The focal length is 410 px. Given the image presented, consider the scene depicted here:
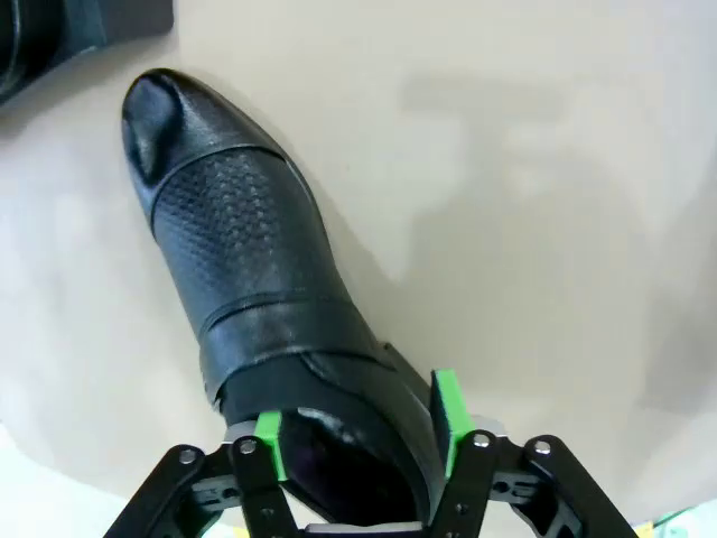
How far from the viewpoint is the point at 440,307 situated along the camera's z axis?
8.52 inches

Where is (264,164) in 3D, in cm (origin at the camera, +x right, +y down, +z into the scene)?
(-4.3, -5.1, 17.7)

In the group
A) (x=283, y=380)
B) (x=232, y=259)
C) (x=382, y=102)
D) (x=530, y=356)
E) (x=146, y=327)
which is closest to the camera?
(x=283, y=380)

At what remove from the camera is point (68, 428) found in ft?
1.11

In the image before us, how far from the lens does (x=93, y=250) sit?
0.25 meters

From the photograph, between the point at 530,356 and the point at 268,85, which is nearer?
the point at 268,85

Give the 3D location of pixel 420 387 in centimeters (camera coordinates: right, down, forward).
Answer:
(3.5, 6.3, 22.7)

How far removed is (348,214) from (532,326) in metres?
0.12

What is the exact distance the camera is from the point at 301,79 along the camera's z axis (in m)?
0.19

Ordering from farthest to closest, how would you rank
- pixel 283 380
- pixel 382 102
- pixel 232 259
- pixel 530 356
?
pixel 530 356 > pixel 382 102 > pixel 232 259 > pixel 283 380

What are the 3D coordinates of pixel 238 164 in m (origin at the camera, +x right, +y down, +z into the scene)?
(-0.054, -0.050, 0.171)

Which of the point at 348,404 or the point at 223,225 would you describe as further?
the point at 223,225

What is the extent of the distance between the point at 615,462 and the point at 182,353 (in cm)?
31.8

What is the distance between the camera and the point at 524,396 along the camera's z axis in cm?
22.4

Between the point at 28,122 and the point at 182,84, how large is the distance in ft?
0.61

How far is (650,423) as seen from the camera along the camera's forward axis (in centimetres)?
21.4

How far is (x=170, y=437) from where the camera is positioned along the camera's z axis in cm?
29.8

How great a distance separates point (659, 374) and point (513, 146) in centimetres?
17.1

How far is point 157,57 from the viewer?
7.75 inches

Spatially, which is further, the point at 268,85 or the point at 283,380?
the point at 268,85

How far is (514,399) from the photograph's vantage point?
0.23 meters

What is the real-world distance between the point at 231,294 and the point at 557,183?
0.529 feet

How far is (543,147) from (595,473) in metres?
0.23
